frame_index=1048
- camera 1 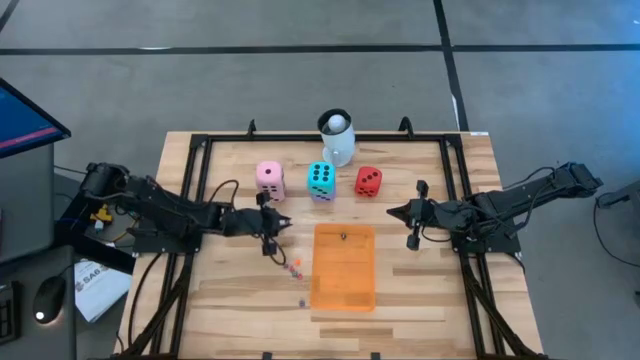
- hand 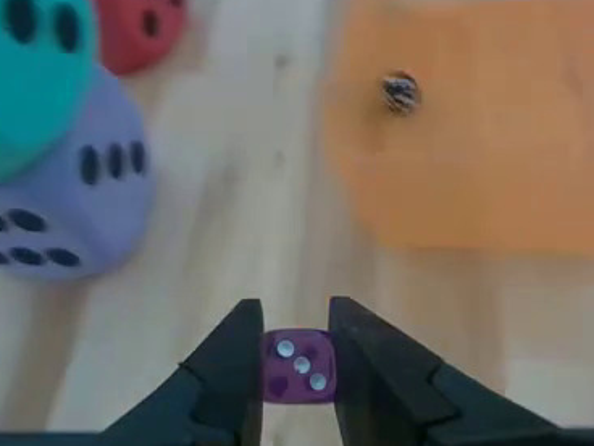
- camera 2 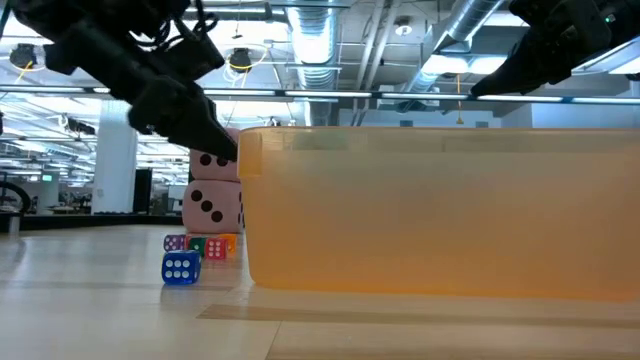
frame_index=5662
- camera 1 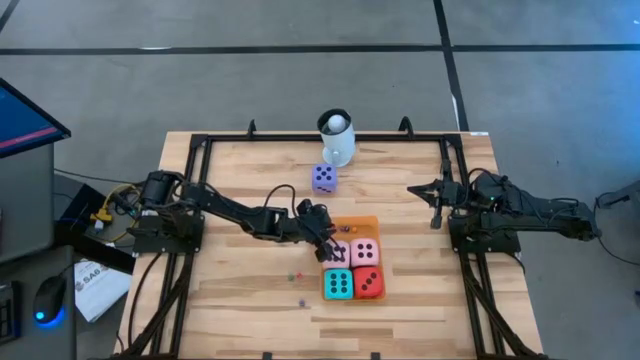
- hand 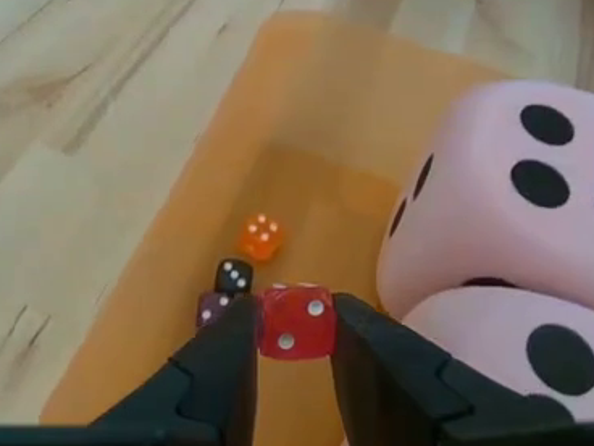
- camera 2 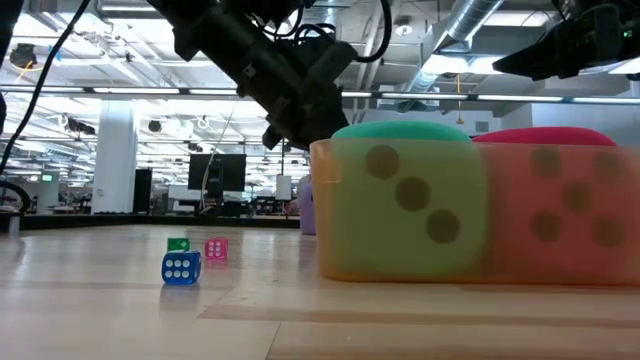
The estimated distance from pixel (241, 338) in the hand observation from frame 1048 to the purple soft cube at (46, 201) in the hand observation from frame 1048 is 143 mm.
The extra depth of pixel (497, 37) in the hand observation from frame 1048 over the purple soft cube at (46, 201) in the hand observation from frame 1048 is 95 mm.
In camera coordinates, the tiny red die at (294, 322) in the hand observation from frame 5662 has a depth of 102 mm.
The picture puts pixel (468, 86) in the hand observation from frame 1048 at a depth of 271 mm.
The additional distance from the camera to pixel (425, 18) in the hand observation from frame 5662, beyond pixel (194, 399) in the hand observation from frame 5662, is 266 mm.
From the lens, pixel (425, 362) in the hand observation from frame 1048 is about 76 mm away.
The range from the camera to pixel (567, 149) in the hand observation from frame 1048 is 239 mm.
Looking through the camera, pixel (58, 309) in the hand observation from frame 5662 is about 195 mm away.
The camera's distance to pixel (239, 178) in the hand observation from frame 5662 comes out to 241 mm.
